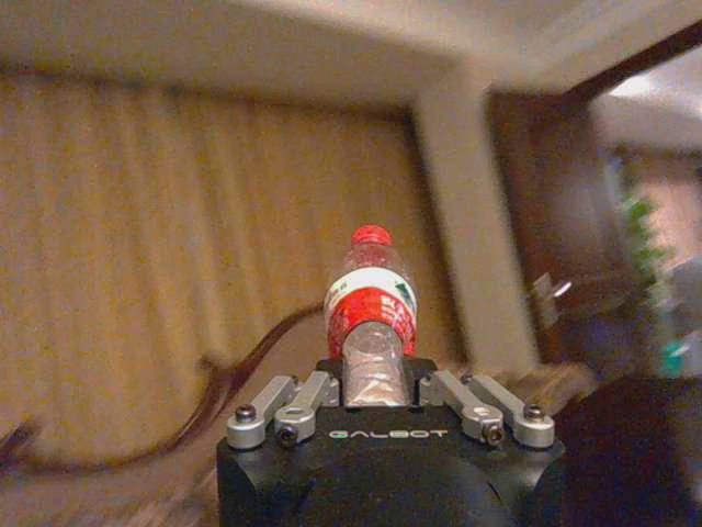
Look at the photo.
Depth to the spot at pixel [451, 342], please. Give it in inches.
That's 92.6 in.
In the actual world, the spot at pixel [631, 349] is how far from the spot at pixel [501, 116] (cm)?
Just about 127.1 cm.
